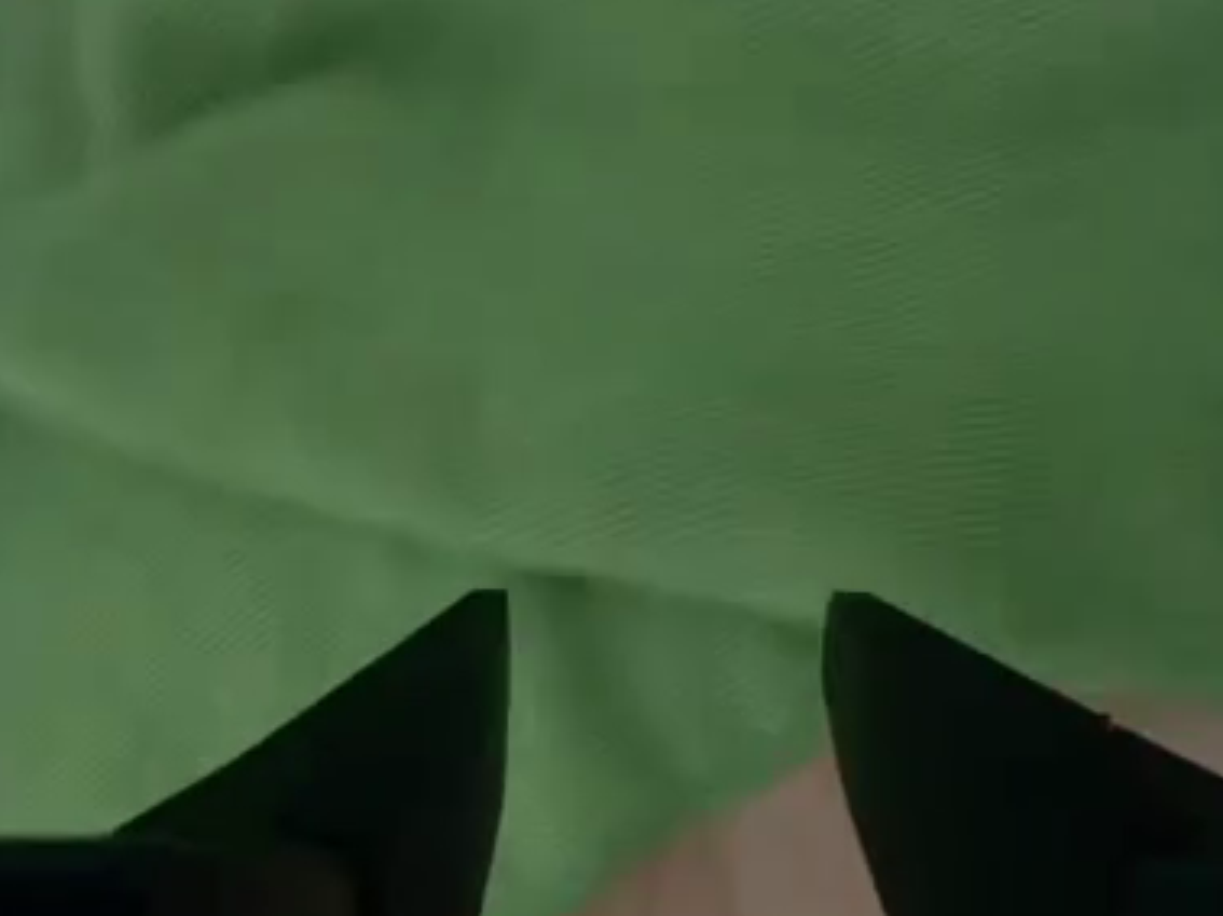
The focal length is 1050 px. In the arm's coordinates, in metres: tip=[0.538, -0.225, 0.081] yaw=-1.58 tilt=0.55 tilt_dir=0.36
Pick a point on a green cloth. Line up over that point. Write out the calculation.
Green cloth: pixel (661, 250)
Spot straight below the gripper: (745, 648)
Gap right in the image ~ -0.013 m
Gap up in the image ~ 0.069 m
Image right, in the arm's axes = (cos(yaw), sin(yaw)) = (cos(-1.58), sin(-1.58)) = (-0.009, -1.000)
Image up, in the arm's axes = (-sin(yaw), cos(yaw)) = (1.000, -0.009)
Move = gap right * image right + gap up * image up = -0.013 * (-0.009, -1.000) + 0.069 * (1.000, -0.009) = (0.069, 0.012) m
Target = tip + move = (0.538, -0.225) + (0.069, 0.012) = (0.607, -0.213) m
Distance to move = sqrt(0.069**2 + 0.012**2) = 0.070 m
Already lined up (within 0.02 m)? 0.070 >= 0.02, so no
